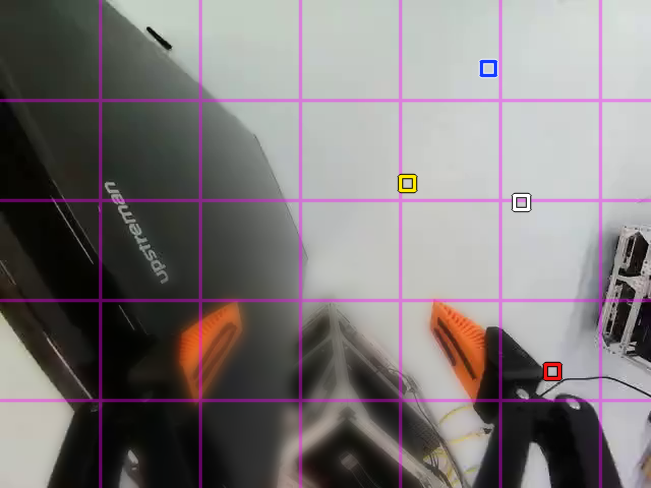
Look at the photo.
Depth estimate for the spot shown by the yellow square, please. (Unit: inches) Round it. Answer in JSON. {"result_in": 35}
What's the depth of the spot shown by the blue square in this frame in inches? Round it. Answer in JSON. {"result_in": 32}
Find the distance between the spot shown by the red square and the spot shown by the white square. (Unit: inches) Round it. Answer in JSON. {"result_in": 34}
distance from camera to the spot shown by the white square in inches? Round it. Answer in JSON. {"result_in": 37}
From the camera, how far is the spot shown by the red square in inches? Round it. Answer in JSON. {"result_in": 45}
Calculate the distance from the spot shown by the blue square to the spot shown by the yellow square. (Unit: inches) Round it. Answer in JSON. {"result_in": 18}
